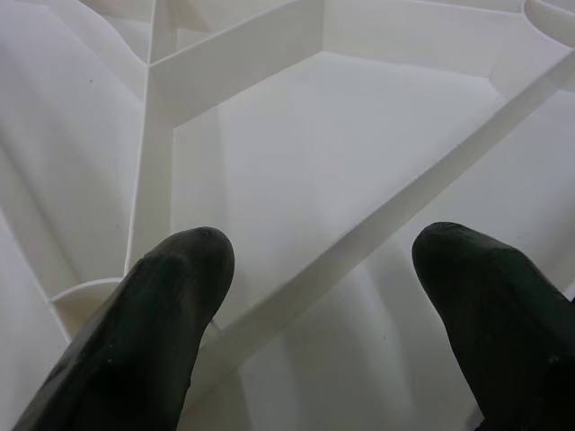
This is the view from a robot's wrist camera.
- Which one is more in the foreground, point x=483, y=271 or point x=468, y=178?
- point x=483, y=271
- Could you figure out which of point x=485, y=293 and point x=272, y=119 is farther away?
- point x=272, y=119
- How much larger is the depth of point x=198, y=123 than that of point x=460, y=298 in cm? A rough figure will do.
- 12 cm
